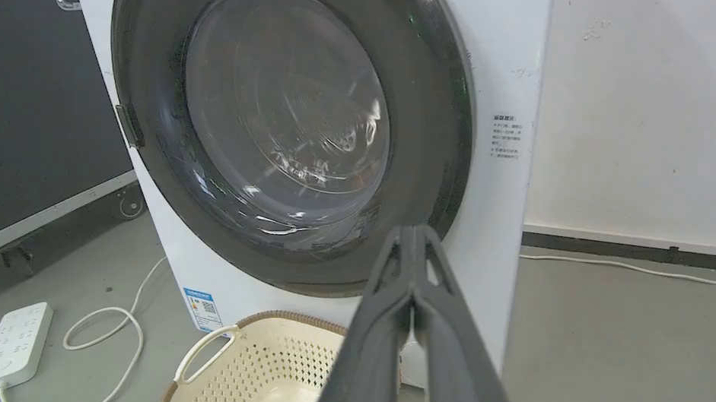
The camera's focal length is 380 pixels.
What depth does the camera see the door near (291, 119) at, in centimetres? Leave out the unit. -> 52.9
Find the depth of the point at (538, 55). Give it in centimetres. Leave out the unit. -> 33.8
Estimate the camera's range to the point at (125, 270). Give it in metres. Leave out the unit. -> 1.118
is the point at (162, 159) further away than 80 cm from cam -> no
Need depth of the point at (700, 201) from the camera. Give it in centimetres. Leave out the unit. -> 76.7
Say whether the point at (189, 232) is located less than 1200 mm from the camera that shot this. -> yes
